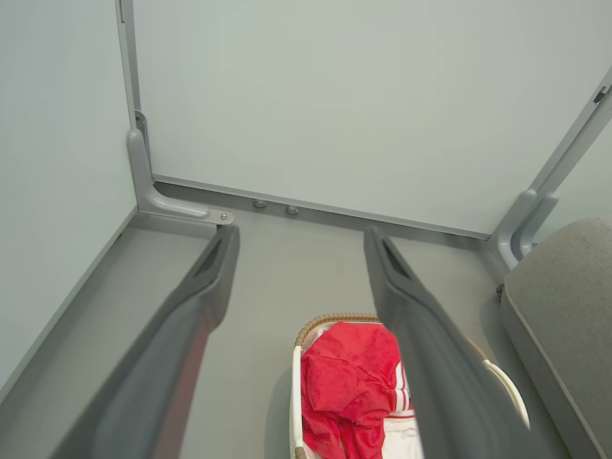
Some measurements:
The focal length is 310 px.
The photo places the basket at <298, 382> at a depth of 366 millimetres.
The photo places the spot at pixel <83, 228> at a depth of 473 millimetres.
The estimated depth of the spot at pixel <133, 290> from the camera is 595 millimetres.
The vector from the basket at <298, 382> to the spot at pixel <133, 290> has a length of 405 millimetres.
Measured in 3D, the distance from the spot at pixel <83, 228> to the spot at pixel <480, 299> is 852 millimetres.
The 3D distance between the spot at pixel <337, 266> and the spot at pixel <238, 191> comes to 311 millimetres.
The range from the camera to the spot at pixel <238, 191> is 786 millimetres.
